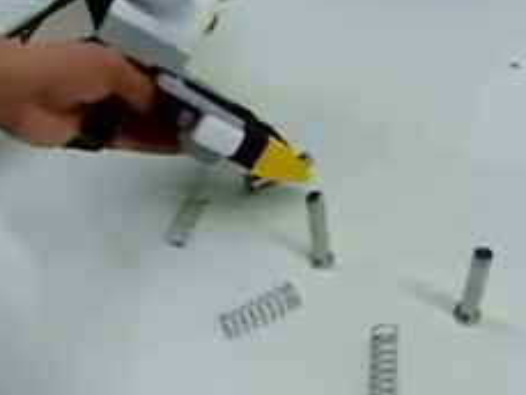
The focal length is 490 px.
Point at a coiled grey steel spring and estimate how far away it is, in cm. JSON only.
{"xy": [267, 308], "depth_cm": 30.8}
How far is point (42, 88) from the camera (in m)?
0.27
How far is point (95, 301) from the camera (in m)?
0.33
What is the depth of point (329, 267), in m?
0.33
